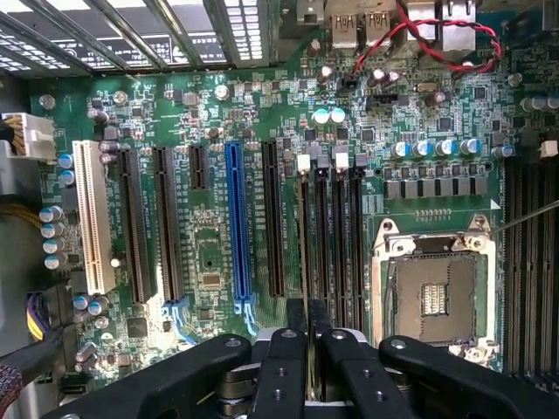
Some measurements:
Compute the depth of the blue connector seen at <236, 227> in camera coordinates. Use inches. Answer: 7.8in
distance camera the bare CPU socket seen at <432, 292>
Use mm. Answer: 209mm
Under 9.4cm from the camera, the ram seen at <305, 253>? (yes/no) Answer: No
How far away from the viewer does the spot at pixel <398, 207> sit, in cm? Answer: 20.6cm
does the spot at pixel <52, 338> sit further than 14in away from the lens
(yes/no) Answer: No
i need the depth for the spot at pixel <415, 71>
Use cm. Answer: 19.9cm
